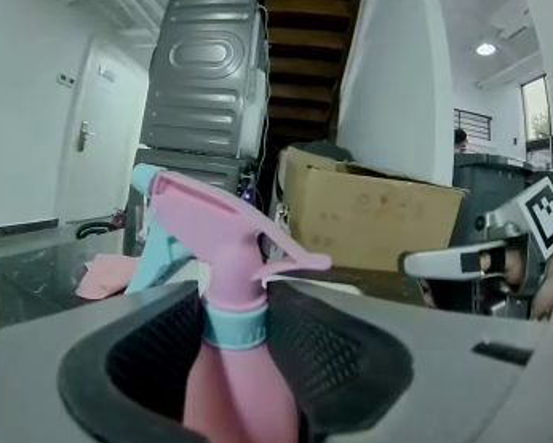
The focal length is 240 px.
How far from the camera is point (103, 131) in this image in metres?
2.29

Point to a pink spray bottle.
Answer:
(235,402)

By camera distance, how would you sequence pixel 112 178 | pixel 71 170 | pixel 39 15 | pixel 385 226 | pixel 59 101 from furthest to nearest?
pixel 112 178 > pixel 71 170 > pixel 59 101 > pixel 39 15 > pixel 385 226

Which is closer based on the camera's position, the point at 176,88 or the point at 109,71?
the point at 176,88

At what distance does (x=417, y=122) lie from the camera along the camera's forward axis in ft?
3.40

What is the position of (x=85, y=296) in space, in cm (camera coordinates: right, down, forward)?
(-28.8, 13.3, 30.9)

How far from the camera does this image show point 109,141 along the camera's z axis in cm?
244.7

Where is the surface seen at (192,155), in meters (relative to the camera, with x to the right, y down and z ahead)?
(-0.359, -0.276, 0.963)

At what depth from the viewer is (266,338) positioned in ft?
0.35

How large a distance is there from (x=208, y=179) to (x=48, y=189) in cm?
206.6

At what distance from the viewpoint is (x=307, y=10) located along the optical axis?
1408mm

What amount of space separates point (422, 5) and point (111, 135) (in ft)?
10.70

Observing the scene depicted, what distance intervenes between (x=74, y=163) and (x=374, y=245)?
2.81 m

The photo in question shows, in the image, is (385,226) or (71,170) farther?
(71,170)

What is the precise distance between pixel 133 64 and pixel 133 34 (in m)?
0.54

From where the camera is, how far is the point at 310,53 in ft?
6.00

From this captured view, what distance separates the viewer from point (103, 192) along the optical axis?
8.433 ft

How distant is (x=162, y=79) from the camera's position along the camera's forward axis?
2.939 feet
